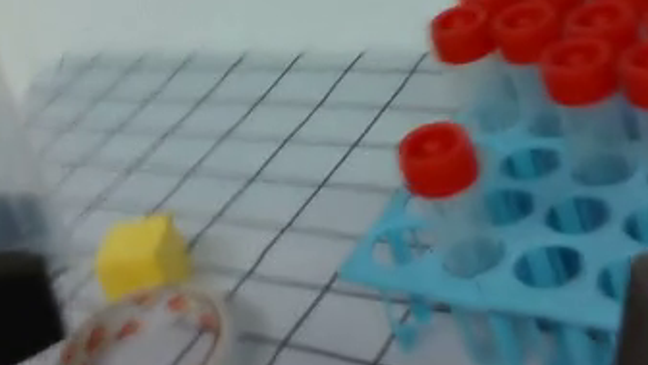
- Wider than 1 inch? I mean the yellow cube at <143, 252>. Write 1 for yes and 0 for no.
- 1
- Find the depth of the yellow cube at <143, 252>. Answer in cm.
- 56.1 centimeters
